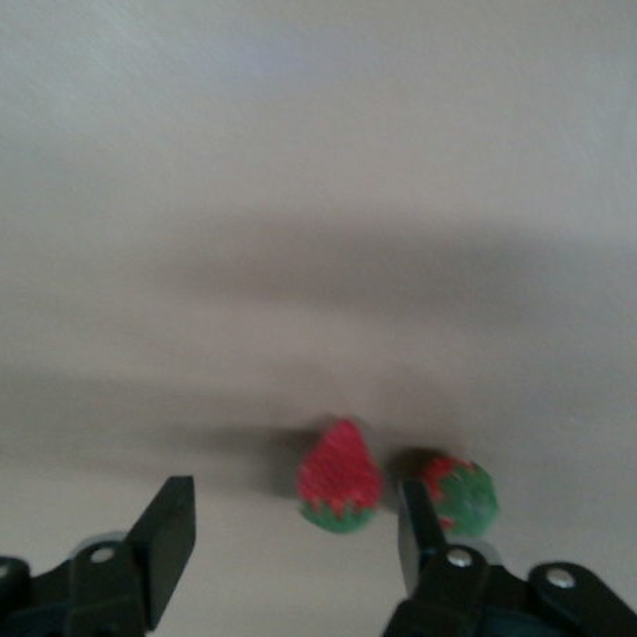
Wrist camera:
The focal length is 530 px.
Tell me how wide the strawberry near (339, 478) is.
=> Best guess: 1.2 inches.
What's the distance from my viewpoint to the strawberry near (339, 478)?
=> 7.7 inches, roughly.
